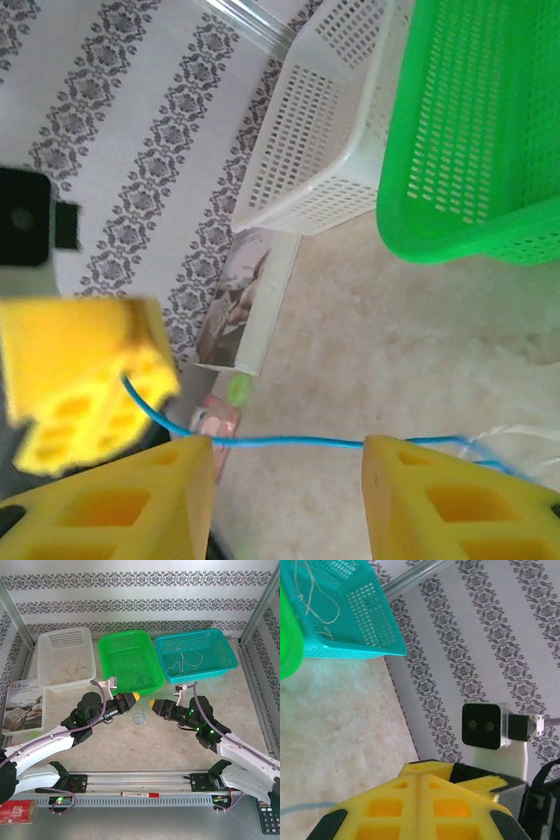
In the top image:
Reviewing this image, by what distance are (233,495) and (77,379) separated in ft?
1.549

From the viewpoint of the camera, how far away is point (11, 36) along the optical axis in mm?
645

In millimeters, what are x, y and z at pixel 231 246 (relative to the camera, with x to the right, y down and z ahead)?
(-82, -57, 784)

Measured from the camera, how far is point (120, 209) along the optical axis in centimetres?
71.5

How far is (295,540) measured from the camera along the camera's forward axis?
1.330 feet

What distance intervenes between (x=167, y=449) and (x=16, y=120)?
2.349ft

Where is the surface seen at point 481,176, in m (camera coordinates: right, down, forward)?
(0.155, -0.079, 0.350)

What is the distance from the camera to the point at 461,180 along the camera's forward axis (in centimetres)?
34.3

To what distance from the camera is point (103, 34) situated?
697 mm

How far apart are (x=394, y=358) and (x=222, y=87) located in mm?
588

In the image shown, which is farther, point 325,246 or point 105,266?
point 105,266

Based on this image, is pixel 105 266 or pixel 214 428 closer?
pixel 214 428

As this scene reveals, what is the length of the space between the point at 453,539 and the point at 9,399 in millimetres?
107

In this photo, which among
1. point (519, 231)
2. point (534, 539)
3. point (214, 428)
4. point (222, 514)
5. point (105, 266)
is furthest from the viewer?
point (105, 266)

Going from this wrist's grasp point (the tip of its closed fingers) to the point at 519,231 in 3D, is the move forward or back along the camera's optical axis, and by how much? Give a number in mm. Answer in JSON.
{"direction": "forward", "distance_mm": 123}

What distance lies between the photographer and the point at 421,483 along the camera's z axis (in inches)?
2.73

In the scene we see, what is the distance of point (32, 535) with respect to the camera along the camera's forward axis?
5.8cm

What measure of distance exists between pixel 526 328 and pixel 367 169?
0.193 metres

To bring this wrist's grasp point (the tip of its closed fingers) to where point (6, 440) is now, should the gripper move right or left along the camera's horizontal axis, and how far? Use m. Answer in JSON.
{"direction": "left", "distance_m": 0.073}

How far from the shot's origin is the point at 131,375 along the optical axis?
12.7 cm

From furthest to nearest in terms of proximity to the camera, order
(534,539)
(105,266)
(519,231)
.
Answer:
(105,266)
(519,231)
(534,539)

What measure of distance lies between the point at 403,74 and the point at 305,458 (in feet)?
1.161

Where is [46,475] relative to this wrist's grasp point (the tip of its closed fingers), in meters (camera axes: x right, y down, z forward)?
(-0.073, 0.024, 0.047)

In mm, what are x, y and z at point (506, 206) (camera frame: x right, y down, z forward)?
(171, -55, 342)

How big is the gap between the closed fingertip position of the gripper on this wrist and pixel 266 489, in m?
0.426

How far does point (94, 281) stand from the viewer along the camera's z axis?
0.699 m

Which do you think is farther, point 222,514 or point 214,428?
point 214,428
